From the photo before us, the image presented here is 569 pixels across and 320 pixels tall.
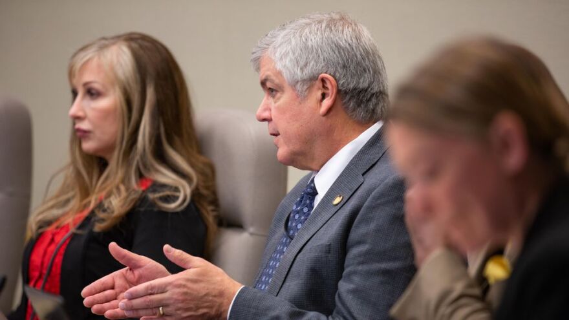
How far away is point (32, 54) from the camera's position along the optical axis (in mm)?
6785

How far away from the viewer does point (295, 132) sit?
350 centimetres

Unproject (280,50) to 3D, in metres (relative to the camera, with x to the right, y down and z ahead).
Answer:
(-0.01, -0.22, 3.51)

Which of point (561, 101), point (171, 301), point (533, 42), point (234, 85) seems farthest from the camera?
point (234, 85)

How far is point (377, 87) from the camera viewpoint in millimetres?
3492

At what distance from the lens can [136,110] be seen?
4.74 metres

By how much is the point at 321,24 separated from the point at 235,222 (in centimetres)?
131

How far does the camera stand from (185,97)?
192 inches

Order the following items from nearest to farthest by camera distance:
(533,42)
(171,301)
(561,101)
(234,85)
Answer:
(561,101) → (171,301) → (533,42) → (234,85)

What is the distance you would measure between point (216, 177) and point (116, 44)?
1.55 feet

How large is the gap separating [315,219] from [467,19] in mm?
1674

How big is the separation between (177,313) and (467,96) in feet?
4.64

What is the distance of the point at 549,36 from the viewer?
456 centimetres

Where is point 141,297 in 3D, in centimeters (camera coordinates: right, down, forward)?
(-25, 24, 298)

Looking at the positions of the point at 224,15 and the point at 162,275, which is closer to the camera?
the point at 162,275

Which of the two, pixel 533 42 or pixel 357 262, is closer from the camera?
pixel 357 262

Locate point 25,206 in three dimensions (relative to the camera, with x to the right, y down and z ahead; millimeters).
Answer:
(-820, 147, 5414)

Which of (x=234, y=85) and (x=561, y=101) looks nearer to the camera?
(x=561, y=101)

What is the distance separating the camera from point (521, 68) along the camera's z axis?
1746 mm

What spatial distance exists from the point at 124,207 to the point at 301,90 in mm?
1133

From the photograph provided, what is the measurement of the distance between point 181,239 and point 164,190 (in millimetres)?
190

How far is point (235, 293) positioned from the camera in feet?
10.1

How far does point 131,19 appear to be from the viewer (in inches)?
249
